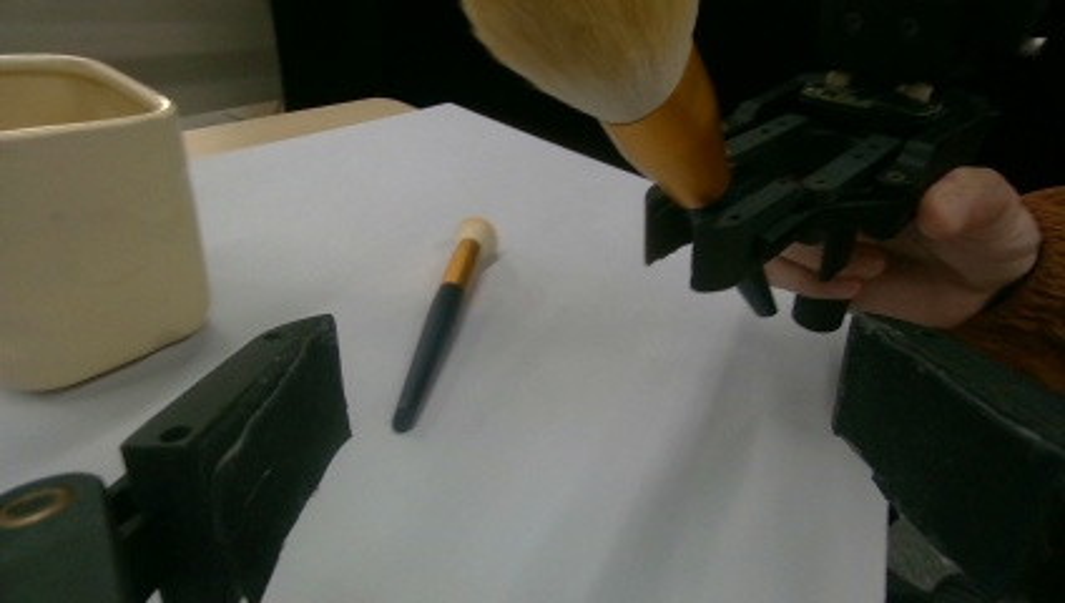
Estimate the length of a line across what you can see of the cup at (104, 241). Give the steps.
True size ≈ 12.7 cm
Edges: (104, 66), (104, 370)
Apparent size = 370 - 66 = 304 px
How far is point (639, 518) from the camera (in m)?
0.23
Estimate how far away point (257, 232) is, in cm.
34.5
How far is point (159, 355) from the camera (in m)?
0.25
